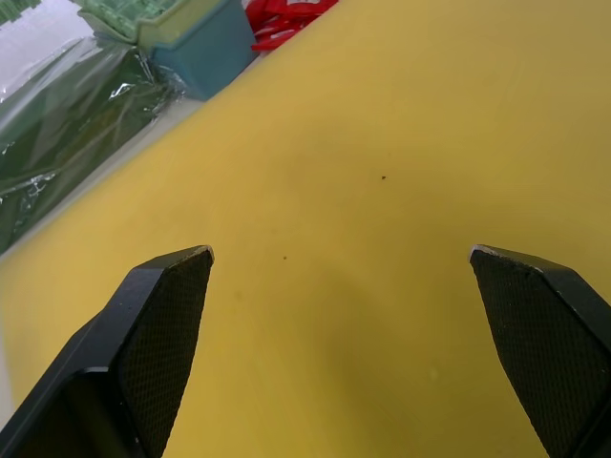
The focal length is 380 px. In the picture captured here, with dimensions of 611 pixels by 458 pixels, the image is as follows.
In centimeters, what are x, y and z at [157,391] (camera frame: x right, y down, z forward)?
(-2.6, 3.0, 6.7)

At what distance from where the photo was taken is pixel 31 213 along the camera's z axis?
33.7 cm

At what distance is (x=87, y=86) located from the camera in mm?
345

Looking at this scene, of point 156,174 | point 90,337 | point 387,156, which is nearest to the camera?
point 90,337

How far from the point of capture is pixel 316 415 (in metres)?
0.13

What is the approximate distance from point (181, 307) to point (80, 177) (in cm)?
33.5

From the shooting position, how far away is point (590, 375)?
59 millimetres

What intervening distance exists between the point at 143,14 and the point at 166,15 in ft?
0.22

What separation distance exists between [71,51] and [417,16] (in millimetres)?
335

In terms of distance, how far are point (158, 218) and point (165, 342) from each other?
0.691ft

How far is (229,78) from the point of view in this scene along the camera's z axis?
1.247ft

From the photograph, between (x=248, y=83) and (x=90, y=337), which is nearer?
(x=90, y=337)

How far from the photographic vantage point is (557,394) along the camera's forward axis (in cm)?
6.7

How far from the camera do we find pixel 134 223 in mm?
273

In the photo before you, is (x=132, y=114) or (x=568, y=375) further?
(x=132, y=114)

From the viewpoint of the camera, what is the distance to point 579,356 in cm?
6.2

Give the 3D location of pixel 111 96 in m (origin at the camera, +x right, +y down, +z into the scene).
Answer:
(-0.183, -0.124, 0.355)

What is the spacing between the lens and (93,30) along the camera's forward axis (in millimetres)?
391

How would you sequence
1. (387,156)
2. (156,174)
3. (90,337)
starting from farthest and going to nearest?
(156,174), (387,156), (90,337)

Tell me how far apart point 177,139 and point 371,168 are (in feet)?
0.61

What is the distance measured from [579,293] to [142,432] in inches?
3.19

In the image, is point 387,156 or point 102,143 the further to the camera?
point 102,143

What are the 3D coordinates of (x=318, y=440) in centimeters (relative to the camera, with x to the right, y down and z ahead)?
(0.5, 7.0, 12.1)
